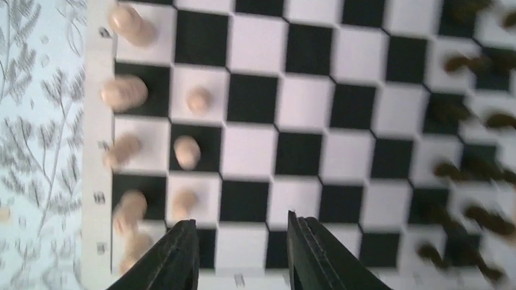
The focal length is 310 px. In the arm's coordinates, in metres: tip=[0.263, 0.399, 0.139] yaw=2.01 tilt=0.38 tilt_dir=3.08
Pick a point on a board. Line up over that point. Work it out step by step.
Board: pixel (313, 34)
Going straight down, the gripper lands at: (219, 154)
Error right in the picture ~ 0.066 m
Error up in the picture ~ 0.082 m
Picture right, in the arm's axes = (cos(yaw), sin(yaw)) = (cos(2.01), sin(2.01)) = (-0.425, 0.905)
Picture up, in the arm's axes = (-sin(yaw), cos(yaw)) = (-0.905, -0.425)
Move = error right * picture right + error up * picture up = 0.066 * (-0.425, 0.905) + 0.082 * (-0.905, -0.425) = (-0.102, 0.025) m
New position = tip + move = (0.263, 0.399) + (-0.102, 0.025) = (0.161, 0.424) m
Length of the move = sqrt((-0.102)**2 + 0.025**2) = 0.105 m
Lined up already (within 0.02 m)? 0.105 >= 0.02, so no
